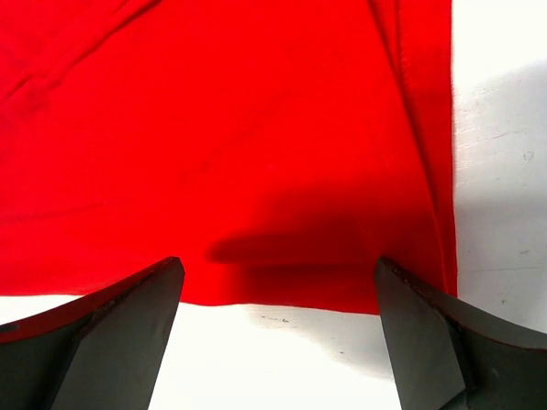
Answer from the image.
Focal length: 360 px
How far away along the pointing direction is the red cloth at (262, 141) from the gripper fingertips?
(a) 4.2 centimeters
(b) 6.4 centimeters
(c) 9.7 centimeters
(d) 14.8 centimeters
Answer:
a
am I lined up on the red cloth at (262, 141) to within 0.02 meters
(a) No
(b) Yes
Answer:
a
